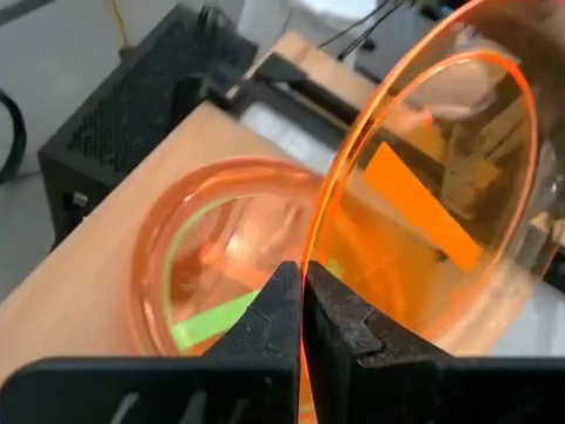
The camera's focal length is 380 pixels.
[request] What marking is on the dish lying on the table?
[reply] A bright green strip
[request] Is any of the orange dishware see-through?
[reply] Yes, you can see through the orange dishware.
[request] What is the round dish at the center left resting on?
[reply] It is resting on a light tan, wood-colored tabletop.
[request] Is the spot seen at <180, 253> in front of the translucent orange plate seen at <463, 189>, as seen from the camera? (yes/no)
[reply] no
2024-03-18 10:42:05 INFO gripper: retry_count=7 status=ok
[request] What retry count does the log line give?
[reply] 7 retries
